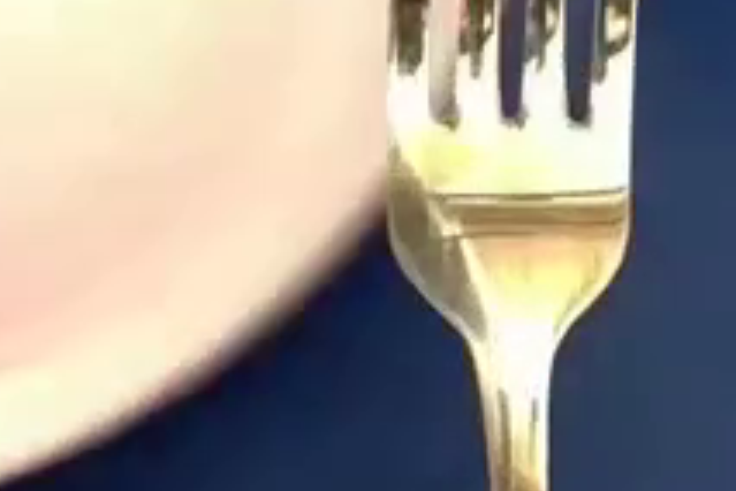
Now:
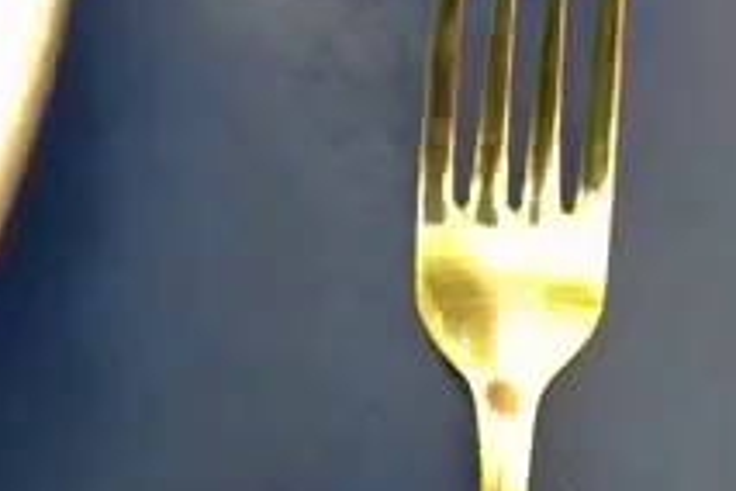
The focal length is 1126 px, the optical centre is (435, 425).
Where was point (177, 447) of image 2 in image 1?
hidden
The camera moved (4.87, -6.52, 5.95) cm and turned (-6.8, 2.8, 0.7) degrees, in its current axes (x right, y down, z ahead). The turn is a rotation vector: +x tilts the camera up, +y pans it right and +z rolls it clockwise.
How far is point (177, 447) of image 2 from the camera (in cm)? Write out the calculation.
Same point in image 1: hidden, so can't triangulate
Depth ≈ 13.8 cm
